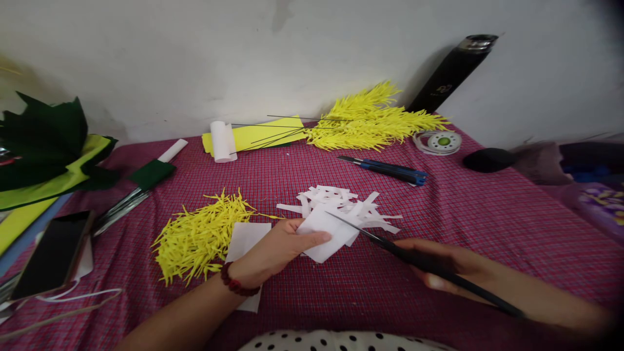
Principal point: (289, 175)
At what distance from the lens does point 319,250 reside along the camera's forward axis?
0.21m

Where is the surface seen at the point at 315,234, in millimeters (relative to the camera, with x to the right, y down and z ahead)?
(35, 104, 206)

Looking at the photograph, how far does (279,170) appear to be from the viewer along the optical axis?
37.4 cm

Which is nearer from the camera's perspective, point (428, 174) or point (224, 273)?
point (224, 273)

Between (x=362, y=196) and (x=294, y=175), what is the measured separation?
154 mm

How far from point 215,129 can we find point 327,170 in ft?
1.09

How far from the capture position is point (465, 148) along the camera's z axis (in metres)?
0.36

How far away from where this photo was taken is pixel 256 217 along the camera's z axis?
30.8 centimetres

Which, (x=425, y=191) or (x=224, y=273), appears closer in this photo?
(x=224, y=273)

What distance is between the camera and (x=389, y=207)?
0.29 m

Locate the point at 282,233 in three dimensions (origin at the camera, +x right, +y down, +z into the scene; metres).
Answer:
(-0.010, 0.105, 0.211)

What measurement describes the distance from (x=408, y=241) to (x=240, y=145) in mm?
412

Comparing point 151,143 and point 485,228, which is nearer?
point 485,228

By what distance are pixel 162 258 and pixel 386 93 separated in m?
0.63

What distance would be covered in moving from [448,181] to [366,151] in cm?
17.4

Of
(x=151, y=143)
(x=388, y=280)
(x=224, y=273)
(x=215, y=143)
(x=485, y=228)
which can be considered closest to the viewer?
(x=224, y=273)

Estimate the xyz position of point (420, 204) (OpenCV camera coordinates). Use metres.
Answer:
(0.243, 0.072, 0.288)

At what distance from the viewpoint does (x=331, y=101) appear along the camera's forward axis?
0.42 m

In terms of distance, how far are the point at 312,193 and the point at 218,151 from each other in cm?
27.5

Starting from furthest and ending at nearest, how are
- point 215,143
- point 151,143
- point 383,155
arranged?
point 151,143 > point 215,143 > point 383,155

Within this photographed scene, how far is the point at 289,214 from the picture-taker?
0.30m

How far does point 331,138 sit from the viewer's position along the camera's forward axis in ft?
1.24

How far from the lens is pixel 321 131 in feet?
1.34
